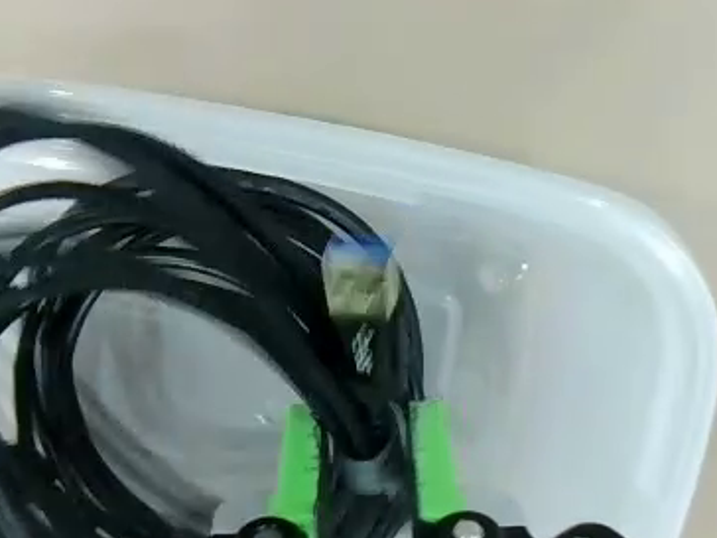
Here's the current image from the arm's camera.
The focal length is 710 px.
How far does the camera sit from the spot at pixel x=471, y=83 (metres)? Approximately 0.244 metres
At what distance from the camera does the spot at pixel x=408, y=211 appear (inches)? Approximately 9.5 inches
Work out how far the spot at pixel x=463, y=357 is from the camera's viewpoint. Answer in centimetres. Approximately 25.5 centimetres
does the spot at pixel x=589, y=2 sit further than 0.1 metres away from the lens Yes
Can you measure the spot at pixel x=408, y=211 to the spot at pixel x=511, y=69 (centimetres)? Approximately 6.3 centimetres
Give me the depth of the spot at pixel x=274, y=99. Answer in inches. Approximately 9.8 inches
